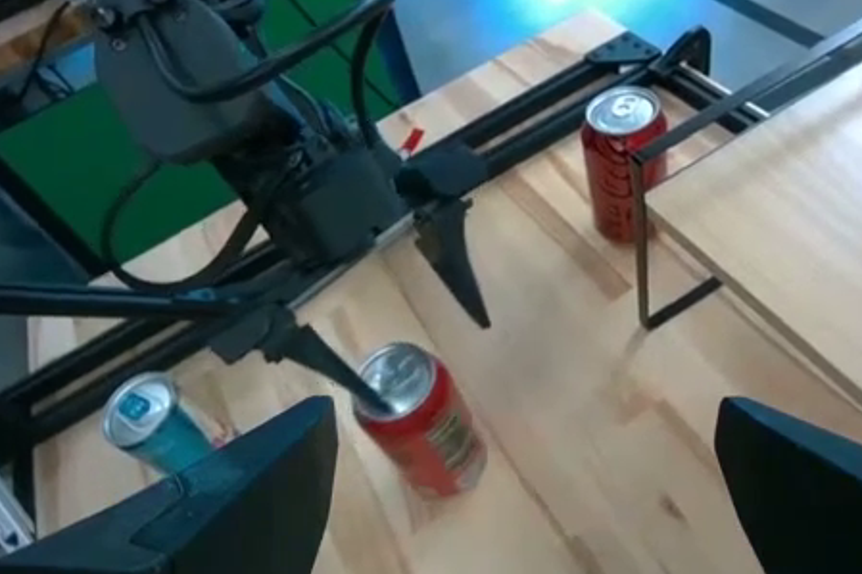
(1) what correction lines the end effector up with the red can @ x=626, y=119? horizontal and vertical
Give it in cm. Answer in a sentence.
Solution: 9.2 centimeters right and 3.5 centimeters up should do it.
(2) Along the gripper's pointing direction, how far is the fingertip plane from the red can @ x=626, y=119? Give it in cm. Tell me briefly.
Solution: Roughly 39.2 centimeters.
